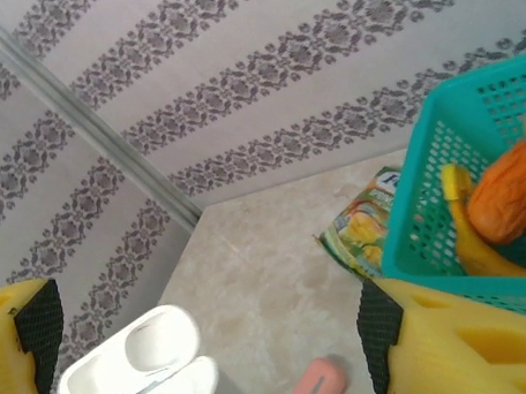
Is the small pink case at (322, 384) rightward of where the gripper currently is?
(A) Yes (B) No
-> A
distance from camera to the small pink case at (322, 384)?
(A) 21 centimeters (B) 9 centimeters (C) 4 centimeters (D) 45 centimeters
-> D
